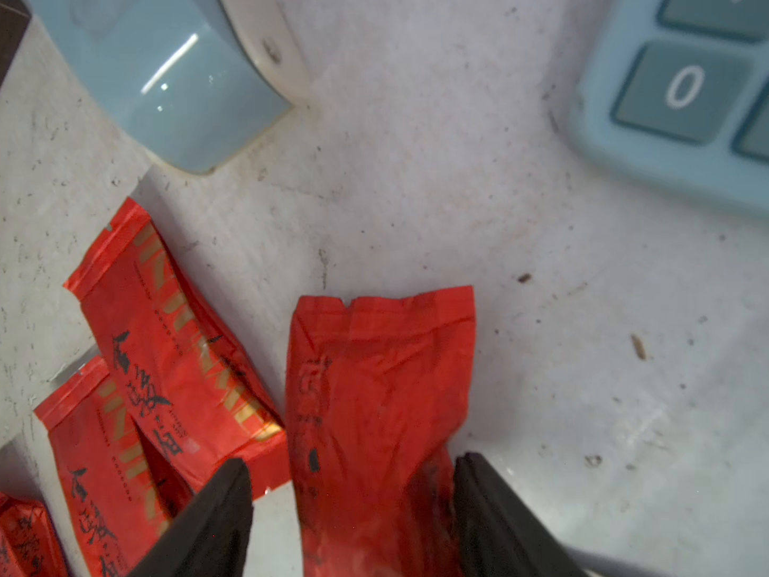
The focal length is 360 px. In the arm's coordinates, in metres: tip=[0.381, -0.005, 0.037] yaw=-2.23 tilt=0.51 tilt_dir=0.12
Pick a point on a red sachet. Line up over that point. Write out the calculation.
Red sachet: pixel (379, 366)
Where the gripper would land: (351, 475)
Gap right in the image ~ 0.006 m
Gap up in the image ~ 0.028 m
Image right, in the arm's axes = (cos(yaw), sin(yaw)) = (cos(-2.23), sin(-2.23)) = (-0.612, -0.790)
Image up, in the arm's axes = (-sin(yaw), cos(yaw)) = (0.790, -0.612)
Move = gap right * image right + gap up * image up = 0.006 * (-0.612, -0.790) + 0.028 * (0.790, -0.612) = (0.018, -0.022) m
New position = tip + move = (0.381, -0.005) + (0.018, -0.022) = (0.399, -0.027) m
Distance to move = sqrt(0.018**2 + (-0.022)**2) = 0.028 m
Lined up before moving (within 0.02 m)? 0.028 >= 0.02, so no
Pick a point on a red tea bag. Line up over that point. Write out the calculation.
Red tea bag: pixel (19, 555)
Where the gripper would land: (351, 475)
Gap right in the image ~ -0.176 m
Gap up in the image ~ -0.090 m
Image right, in the arm's axes = (cos(yaw), sin(yaw)) = (cos(-2.23), sin(-2.23)) = (-0.612, -0.790)
Image up, in the arm's axes = (-sin(yaw), cos(yaw)) = (0.790, -0.612)
Move = gap right * image right + gap up * image up = -0.176 * (-0.612, -0.790) + (-0.090) * (0.790, -0.612) = (0.037, 0.194) m
New position = tip + move = (0.381, -0.005) + (0.037, 0.194) = (0.418, 0.189) m
Distance to move = sqrt(0.037**2 + 0.194**2) = 0.197 m
Lined up before moving (within 0.02 m)? 0.197 >= 0.02, so no
